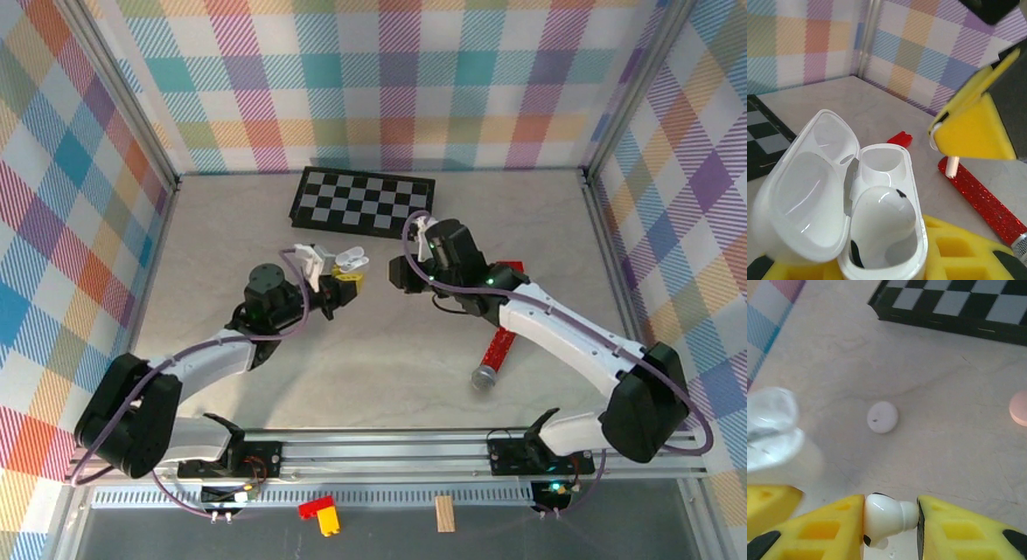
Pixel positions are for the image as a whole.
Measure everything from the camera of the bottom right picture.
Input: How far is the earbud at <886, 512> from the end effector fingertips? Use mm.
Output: It measures 13 millimeters.
